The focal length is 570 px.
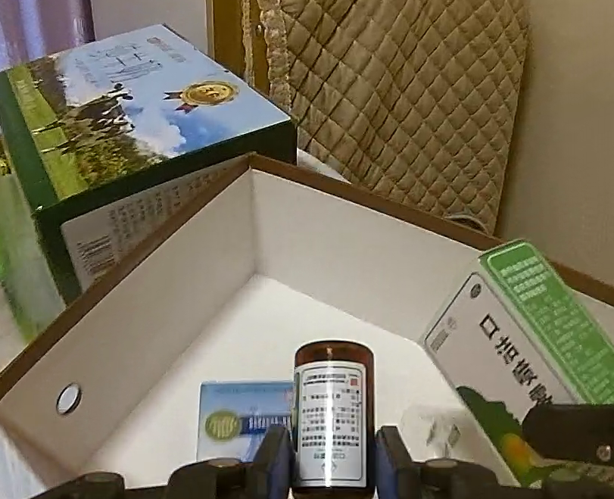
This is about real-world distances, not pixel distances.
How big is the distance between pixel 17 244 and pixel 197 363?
159mm

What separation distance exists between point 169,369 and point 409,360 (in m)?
0.17

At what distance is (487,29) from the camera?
686mm

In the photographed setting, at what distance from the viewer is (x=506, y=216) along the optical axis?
3.187 ft

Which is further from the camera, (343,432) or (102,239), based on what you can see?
(102,239)

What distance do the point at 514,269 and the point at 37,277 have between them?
33.1 centimetres

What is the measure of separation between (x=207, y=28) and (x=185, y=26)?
0.08m

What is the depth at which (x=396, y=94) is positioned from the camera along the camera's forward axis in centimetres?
68.1

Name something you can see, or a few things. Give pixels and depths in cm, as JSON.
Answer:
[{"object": "green picture carton", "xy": [130, 107], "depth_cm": 42.2}, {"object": "small brown medicine bottle", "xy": [333, 417], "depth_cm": 13.6}, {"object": "quilted chair", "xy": [394, 70], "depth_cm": 65.7}]

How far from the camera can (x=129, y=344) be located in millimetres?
334

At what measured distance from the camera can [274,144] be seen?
41.6 centimetres

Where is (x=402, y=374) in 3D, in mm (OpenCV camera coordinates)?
(68, 89, 394)

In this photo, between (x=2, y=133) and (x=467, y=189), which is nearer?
(x=2, y=133)

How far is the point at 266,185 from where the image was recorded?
0.40 meters

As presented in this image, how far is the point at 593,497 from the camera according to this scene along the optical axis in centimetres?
7.8

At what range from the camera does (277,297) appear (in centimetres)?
44.7

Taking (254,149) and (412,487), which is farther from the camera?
(254,149)

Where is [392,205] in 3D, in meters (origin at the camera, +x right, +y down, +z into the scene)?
(0.054, -0.028, 0.356)
